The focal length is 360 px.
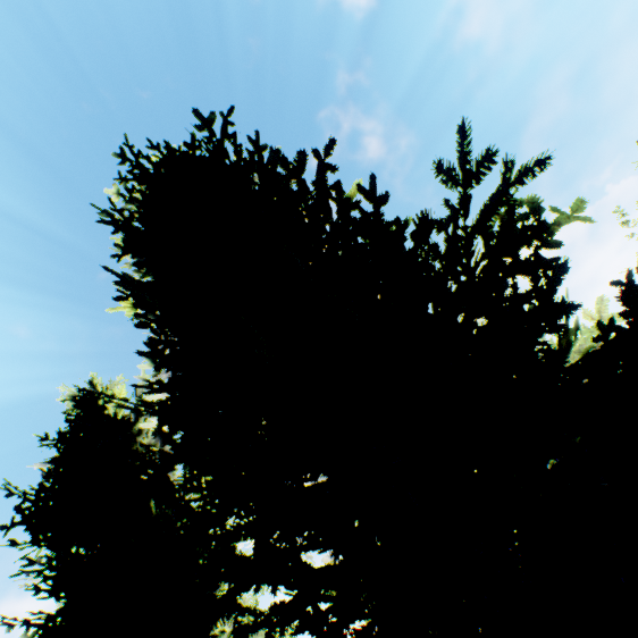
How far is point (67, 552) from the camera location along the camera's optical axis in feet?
23.3

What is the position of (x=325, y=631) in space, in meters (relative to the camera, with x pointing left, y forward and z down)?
(-0.03, 1.66, 1.43)

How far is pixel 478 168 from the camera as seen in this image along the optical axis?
215cm

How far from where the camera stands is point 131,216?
16.3 ft

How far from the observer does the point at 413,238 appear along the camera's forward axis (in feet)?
7.80

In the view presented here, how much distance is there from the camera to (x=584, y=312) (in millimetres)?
3787

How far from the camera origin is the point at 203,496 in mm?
1528

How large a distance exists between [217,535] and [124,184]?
7.44 meters

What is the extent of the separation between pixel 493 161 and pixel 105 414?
395 inches

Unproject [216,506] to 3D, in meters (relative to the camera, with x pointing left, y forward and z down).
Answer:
(0.43, 1.52, 0.79)

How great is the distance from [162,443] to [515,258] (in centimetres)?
344

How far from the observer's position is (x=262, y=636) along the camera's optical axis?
6.35 m

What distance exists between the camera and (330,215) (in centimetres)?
471

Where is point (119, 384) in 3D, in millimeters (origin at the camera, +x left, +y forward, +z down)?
(6106, 11200, 1995)

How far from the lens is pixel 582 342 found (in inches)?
139

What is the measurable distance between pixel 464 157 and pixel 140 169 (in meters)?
6.61

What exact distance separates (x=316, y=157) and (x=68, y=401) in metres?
11.0

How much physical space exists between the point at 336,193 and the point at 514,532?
308 cm
